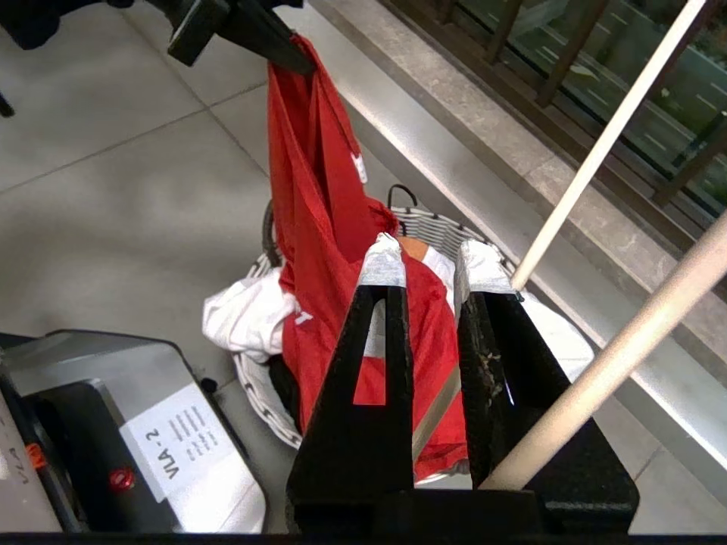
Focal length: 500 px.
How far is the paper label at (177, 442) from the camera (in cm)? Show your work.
Actual size ≈ 10.1 cm
Edges: (154, 405), (198, 477)
Size in the image = √((198 − 154)² + (477 − 405)²) = 84 px
Depth = focal length × actual size ÷ size in the image = 500 × 10.1 ÷ 84 = 60.1 cm
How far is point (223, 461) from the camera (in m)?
0.58
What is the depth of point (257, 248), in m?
0.98
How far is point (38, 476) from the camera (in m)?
0.38
